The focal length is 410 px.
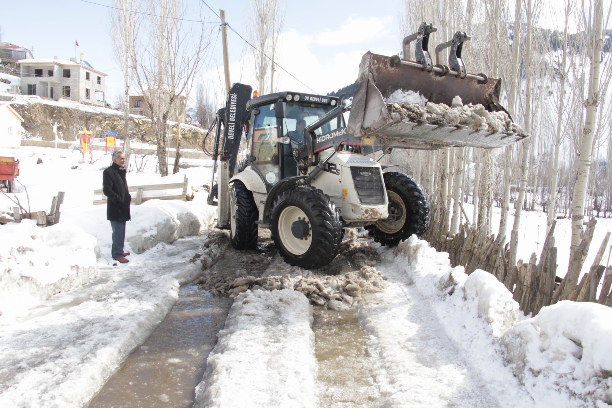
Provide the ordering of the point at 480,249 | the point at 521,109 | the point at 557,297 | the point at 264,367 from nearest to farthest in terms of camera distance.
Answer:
the point at 264,367 < the point at 557,297 < the point at 480,249 < the point at 521,109

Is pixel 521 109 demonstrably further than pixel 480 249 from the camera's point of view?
Yes

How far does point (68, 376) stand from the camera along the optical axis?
2588 millimetres

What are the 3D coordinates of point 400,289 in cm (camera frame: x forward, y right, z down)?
(441, 102, 93)

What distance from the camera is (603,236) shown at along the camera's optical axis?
46.5 feet

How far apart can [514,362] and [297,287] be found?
2.31 metres

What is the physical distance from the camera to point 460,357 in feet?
9.32

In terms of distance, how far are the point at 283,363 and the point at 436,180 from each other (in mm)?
14254

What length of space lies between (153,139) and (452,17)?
3431cm

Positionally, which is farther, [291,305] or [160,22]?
[160,22]

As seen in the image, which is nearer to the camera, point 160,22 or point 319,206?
point 319,206

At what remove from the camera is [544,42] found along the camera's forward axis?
24.4 ft

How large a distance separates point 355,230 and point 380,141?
354 cm

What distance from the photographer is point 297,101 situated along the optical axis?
19.7ft

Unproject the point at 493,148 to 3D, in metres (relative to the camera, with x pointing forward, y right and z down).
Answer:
(5.01, 2.31, -0.69)

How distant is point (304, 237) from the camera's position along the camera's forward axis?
5.11 metres

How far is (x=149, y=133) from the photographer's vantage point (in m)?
39.1

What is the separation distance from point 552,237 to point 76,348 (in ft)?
13.3

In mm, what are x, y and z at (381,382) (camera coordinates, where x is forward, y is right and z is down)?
(2609, 482, 1143)

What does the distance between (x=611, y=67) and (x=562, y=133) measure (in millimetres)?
7942

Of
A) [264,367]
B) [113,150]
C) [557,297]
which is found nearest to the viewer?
[264,367]

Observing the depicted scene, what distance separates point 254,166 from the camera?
256 inches

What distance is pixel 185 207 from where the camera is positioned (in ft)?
27.0
